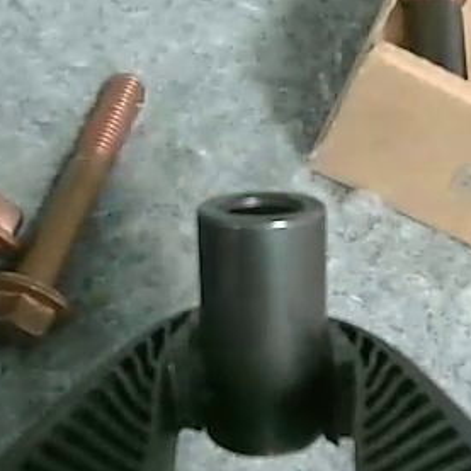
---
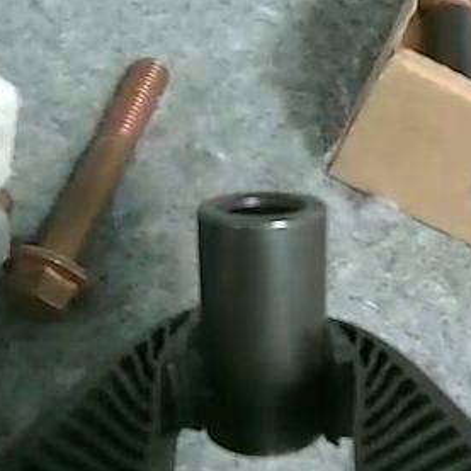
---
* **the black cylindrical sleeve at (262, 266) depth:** 10.9 cm
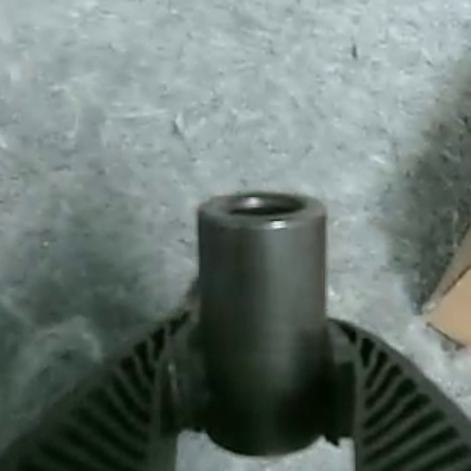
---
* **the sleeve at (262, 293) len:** 4.0 cm
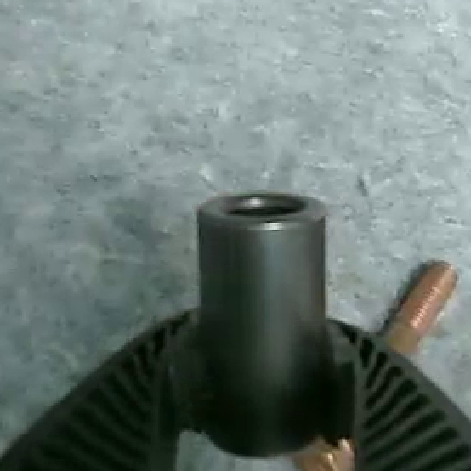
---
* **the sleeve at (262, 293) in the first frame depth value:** 11.0 cm
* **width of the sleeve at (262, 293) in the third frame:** 2.0 cm
